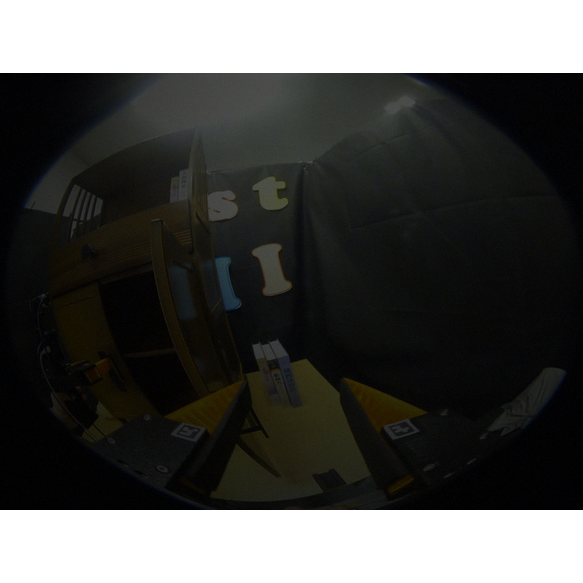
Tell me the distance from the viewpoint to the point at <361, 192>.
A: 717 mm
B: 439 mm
A: 717 mm
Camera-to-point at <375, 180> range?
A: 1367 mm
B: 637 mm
B: 637 mm
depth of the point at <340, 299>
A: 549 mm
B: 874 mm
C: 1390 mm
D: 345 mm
B: 874 mm
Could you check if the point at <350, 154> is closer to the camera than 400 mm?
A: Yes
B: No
B: No
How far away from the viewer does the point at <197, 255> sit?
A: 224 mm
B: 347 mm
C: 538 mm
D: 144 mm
B: 347 mm
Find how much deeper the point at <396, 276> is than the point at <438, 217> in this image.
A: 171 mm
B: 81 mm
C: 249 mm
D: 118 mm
A: 171 mm
